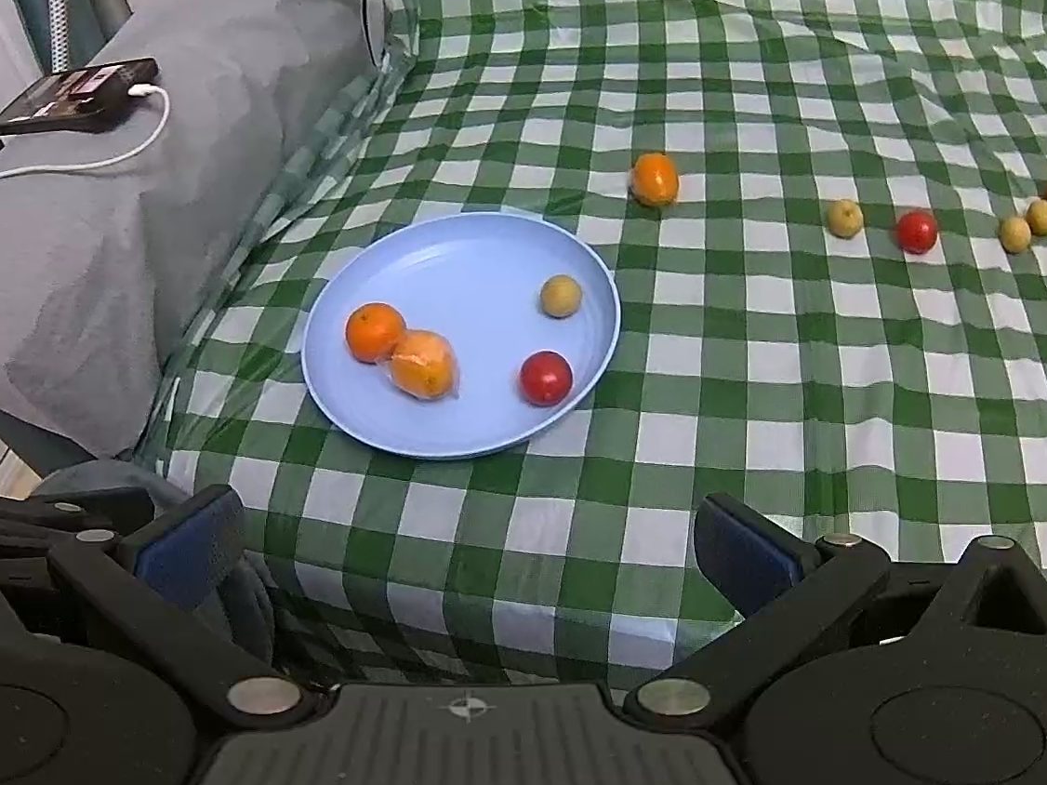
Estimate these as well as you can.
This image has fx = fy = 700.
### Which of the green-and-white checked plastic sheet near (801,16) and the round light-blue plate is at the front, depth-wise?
the round light-blue plate

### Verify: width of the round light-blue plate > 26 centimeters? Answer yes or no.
no

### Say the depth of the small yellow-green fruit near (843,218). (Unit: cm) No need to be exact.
44 centimeters

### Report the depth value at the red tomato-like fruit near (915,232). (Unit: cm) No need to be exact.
41 centimeters

